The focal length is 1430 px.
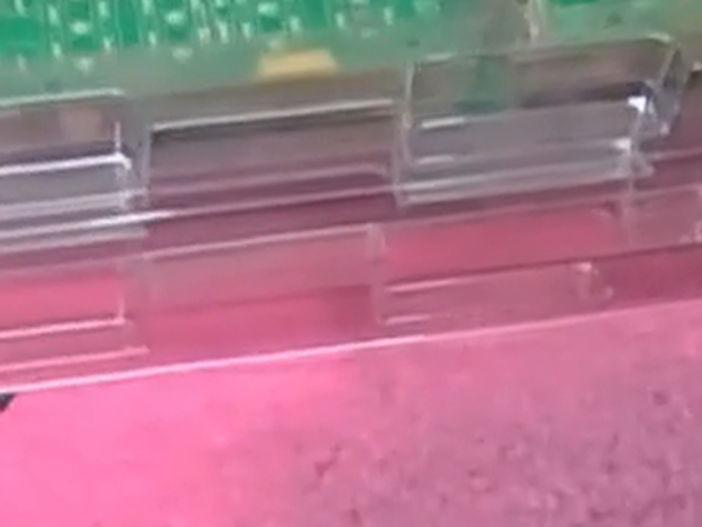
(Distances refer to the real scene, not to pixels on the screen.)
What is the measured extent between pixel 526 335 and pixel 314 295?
46 millimetres

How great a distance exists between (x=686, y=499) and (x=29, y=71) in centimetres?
15.2

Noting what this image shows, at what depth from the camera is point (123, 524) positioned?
10.39 inches

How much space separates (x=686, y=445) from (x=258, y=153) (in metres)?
0.105

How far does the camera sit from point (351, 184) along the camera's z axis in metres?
0.272

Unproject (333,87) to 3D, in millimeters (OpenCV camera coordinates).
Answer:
(-3, -34, 279)

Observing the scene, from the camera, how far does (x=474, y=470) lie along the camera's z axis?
28.1cm

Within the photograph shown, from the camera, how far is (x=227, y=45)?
0.283 meters

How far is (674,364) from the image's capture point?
303 millimetres

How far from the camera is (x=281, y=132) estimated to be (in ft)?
0.859

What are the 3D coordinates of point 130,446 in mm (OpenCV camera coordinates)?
(-43, 36, 275)

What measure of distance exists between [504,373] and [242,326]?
2.17 inches

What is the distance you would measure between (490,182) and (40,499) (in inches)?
4.17

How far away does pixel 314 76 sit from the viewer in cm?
28.1

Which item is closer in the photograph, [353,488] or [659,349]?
[353,488]

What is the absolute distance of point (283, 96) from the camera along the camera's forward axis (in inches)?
10.88

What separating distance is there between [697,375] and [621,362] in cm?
1.6

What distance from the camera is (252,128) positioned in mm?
260

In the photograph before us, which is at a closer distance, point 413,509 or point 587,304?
point 413,509

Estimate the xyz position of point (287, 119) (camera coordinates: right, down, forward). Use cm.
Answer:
(-1.2, -2.6, 26.0)
